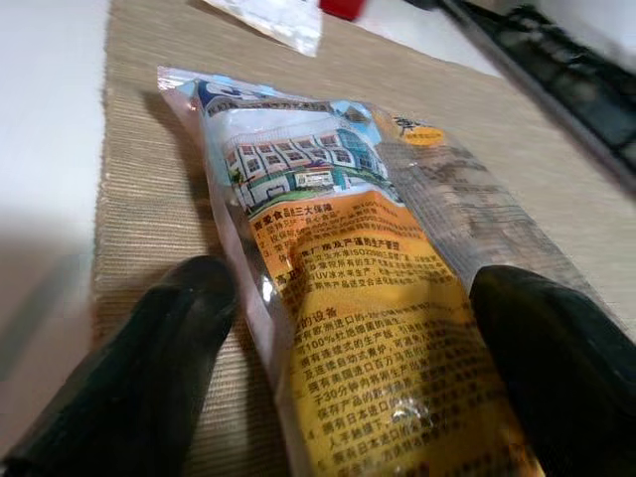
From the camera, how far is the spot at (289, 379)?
Around 3.0 inches.
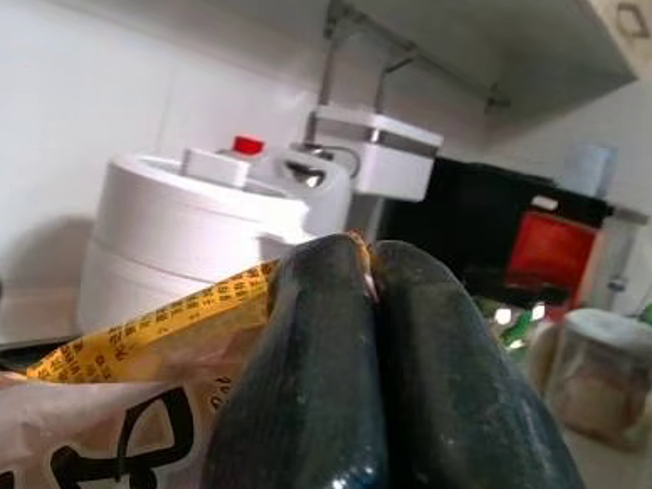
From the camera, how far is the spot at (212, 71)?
Around 32.3 inches.
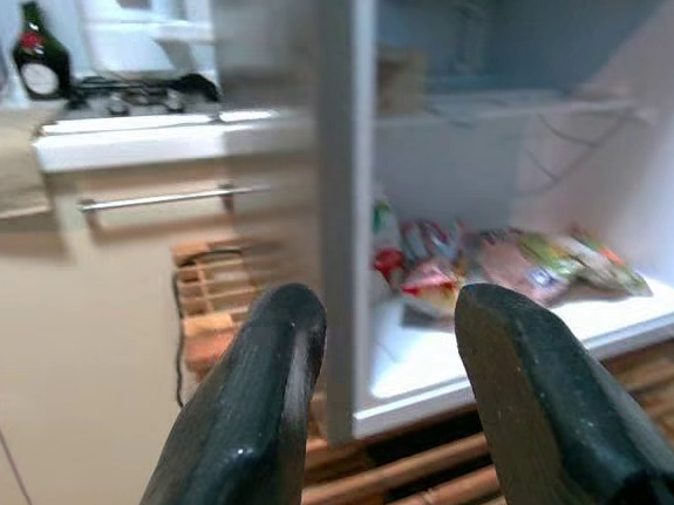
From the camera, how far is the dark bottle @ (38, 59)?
Around 35.8 inches.
